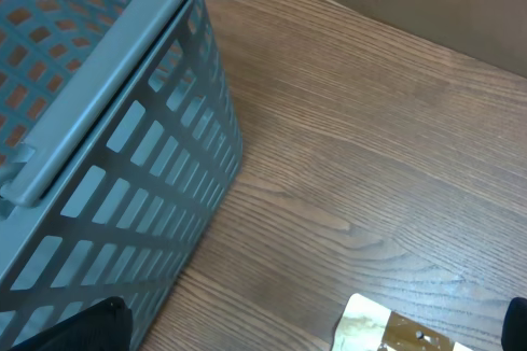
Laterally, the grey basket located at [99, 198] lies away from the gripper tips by 10.1cm to the left.
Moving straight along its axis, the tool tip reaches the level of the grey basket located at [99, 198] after 7.7cm.
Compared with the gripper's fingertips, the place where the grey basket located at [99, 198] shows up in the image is higher.
